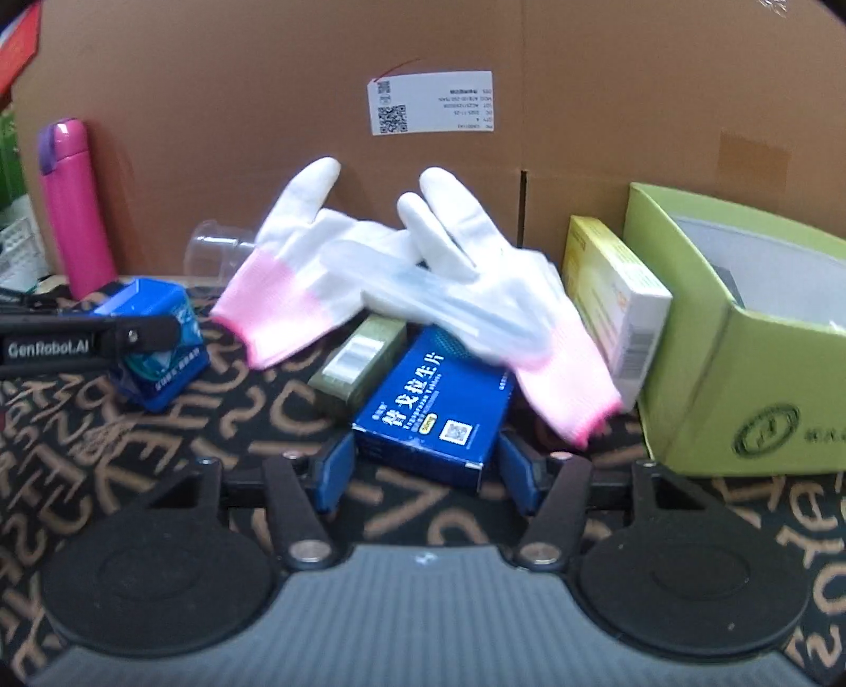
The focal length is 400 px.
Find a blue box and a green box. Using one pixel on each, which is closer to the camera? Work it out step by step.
Blue box: pixel (433, 418), depth ≈ 15.9 cm
Green box: pixel (747, 375), depth ≈ 11.2 cm
Comparison: 11.2 < 15.9
Answer: green box
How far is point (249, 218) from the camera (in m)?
0.28
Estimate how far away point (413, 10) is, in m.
0.18
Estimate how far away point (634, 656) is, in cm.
3.4
